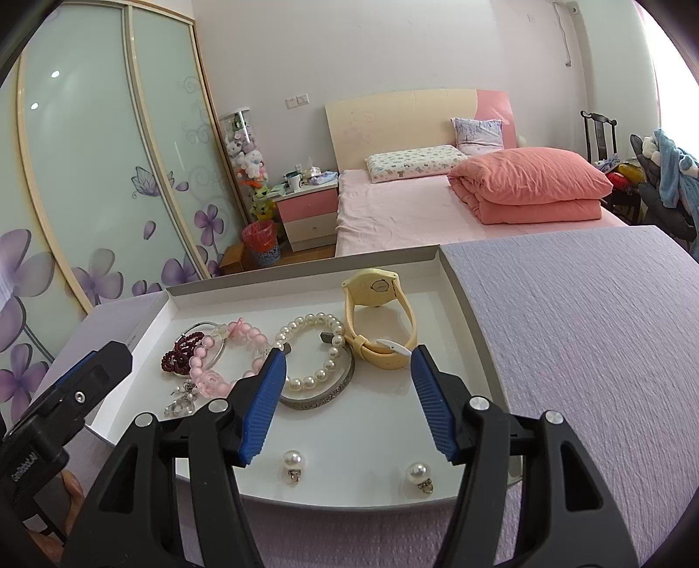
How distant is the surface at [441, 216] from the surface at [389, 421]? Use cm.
about 104.8 cm
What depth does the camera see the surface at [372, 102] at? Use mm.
about 1635 mm
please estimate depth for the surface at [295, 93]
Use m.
about 1.635 m
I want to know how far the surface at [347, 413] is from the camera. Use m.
about 0.158 m
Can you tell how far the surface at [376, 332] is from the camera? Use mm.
about 211 mm
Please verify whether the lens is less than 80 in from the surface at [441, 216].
yes
